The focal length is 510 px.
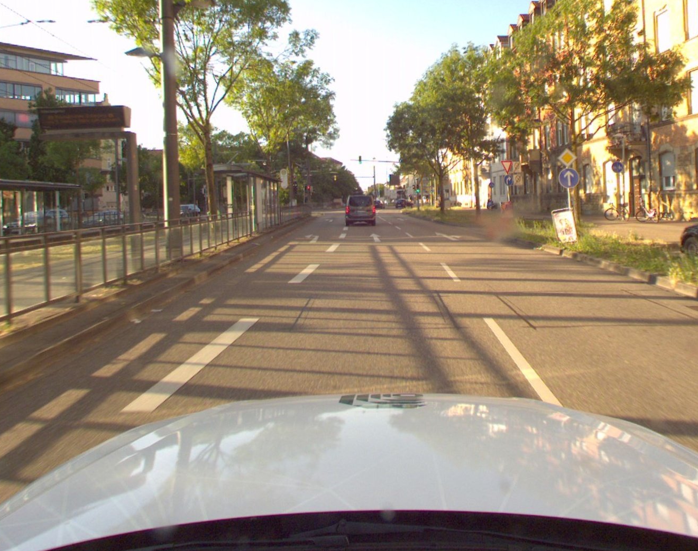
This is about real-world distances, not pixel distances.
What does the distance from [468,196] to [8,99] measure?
193 ft

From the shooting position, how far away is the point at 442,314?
7.06 metres

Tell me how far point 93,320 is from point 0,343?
4.10 ft

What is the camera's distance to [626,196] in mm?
28782

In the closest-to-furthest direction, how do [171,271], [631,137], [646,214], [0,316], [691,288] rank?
1. [0,316]
2. [691,288]
3. [171,271]
4. [646,214]
5. [631,137]

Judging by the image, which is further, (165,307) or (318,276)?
(318,276)

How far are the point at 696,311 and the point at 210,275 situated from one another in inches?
344

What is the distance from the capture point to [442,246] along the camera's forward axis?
56.4 feet

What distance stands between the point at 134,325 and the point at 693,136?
25519 mm

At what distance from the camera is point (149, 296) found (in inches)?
317

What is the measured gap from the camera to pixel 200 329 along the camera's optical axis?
6.57m

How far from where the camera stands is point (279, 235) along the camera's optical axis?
22.2 meters

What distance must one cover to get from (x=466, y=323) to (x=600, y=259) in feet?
21.9

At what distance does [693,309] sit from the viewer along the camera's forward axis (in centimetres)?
702

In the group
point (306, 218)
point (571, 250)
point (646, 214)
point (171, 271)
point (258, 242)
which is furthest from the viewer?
point (306, 218)

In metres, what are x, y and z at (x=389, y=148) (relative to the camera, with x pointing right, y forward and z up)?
(3.28, 39.25, 9.93)

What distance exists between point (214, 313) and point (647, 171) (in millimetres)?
26961

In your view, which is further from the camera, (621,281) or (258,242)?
(258,242)

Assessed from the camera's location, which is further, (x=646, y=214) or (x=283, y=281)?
(x=646, y=214)

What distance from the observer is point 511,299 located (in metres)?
8.02

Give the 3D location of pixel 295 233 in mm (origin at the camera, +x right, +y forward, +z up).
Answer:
(-2633, 25757, 2136)

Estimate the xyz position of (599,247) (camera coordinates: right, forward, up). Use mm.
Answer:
(6299, 12581, 705)

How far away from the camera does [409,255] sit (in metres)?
14.5
